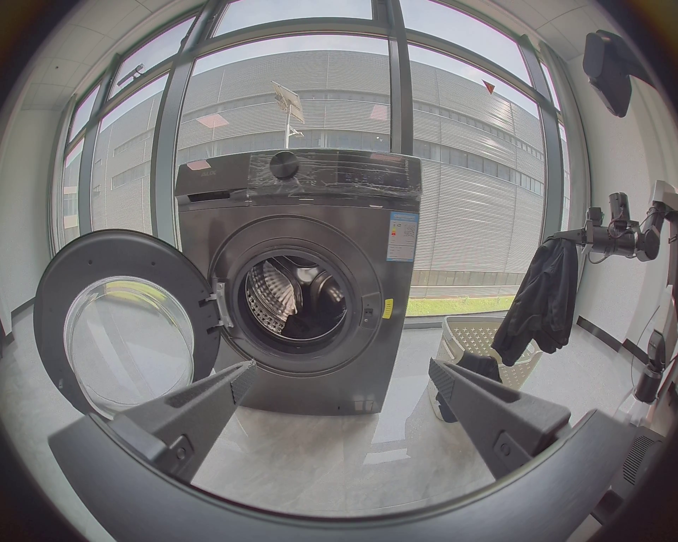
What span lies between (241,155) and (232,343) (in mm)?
503

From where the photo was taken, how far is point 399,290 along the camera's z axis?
43.3cm

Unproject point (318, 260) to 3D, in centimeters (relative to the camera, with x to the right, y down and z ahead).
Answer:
(-4.5, -2.1, 41.0)

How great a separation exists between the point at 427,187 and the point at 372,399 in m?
1.102

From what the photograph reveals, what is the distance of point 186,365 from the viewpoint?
0.892ft

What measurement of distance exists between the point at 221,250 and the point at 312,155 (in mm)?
303

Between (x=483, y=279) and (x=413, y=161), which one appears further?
(x=483, y=279)

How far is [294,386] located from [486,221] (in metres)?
1.451

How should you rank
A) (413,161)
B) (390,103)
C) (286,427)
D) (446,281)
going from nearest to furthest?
(413,161) → (286,427) → (390,103) → (446,281)

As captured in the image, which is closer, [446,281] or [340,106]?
[340,106]

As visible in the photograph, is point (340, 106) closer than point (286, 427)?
No

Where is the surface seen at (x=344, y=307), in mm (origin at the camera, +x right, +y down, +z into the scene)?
(17, 105, 514)

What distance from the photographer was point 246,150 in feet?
2.953

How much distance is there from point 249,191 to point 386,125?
958 mm

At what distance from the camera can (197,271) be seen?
0.365 m

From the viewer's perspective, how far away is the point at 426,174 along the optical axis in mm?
937

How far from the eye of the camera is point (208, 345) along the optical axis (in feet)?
1.278

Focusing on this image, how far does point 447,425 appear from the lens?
0.506 metres

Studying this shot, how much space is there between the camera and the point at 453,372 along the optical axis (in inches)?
2.67

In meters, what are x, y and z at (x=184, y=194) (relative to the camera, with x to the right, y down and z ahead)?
(-0.371, -0.181, 0.341)

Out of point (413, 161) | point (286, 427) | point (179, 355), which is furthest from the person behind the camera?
point (286, 427)

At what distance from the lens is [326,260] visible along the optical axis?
1.353 feet

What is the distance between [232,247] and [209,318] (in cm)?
18.6
